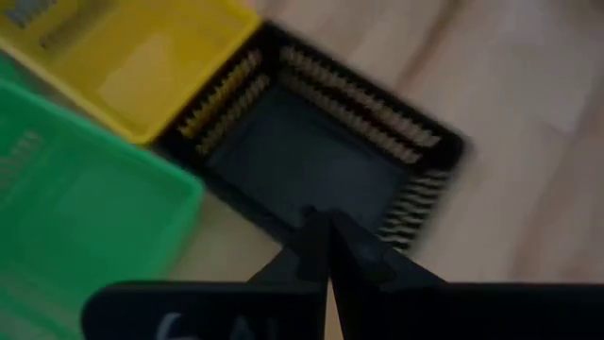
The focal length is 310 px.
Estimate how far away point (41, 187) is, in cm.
21.3
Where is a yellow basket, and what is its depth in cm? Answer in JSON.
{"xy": [128, 53], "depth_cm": 24.4}
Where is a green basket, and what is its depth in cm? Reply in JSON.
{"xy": [99, 203], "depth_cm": 21.2}
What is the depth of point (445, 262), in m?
0.211
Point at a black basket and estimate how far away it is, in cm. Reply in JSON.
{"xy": [298, 140], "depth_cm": 23.1}
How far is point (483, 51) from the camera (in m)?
0.262
